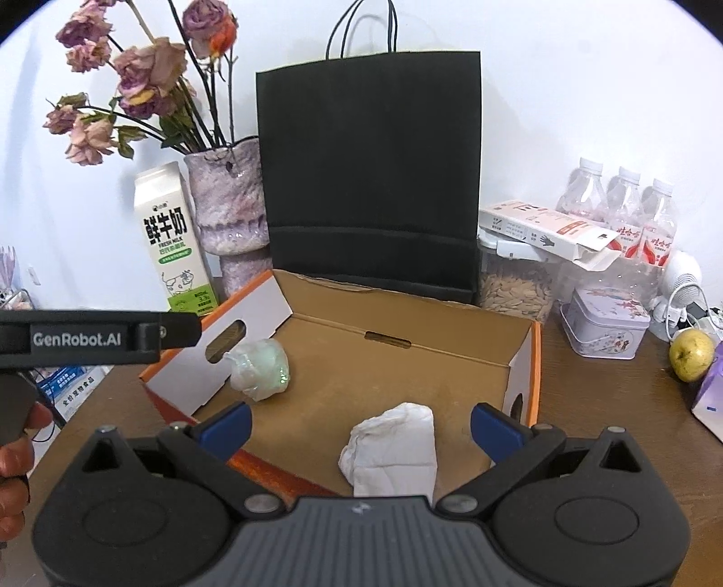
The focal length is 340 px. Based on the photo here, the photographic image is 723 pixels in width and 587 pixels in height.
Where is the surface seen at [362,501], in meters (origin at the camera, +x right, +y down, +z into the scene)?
(0.000, 0.033, 0.056)

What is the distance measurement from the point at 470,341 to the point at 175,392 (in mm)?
313

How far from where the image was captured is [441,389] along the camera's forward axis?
0.33 meters

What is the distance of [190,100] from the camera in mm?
304

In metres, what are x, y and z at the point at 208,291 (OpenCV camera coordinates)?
(-0.228, -0.050, 0.457)

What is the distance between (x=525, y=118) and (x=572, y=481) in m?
0.43

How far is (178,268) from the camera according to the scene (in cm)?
41.8

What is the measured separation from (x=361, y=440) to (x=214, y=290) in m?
0.34

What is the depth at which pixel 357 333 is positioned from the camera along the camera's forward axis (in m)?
0.41

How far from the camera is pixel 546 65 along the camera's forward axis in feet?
0.90

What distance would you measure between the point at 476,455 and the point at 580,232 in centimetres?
24.9

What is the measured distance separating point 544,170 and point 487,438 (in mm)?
399

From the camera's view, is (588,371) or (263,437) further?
(588,371)

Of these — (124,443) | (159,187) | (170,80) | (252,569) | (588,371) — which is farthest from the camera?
(159,187)

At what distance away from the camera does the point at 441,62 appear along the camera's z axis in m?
0.23

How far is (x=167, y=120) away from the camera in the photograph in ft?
1.05

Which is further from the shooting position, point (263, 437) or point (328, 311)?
point (328, 311)

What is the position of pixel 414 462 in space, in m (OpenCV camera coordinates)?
(0.042, 0.110, 0.253)

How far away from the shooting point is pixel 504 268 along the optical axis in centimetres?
36.1

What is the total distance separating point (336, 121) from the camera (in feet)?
0.99

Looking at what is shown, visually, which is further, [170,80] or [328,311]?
[328,311]

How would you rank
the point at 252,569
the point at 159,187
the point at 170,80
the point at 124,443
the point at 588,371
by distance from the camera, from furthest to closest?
1. the point at 159,187
2. the point at 588,371
3. the point at 170,80
4. the point at 124,443
5. the point at 252,569

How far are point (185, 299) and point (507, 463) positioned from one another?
0.48 metres
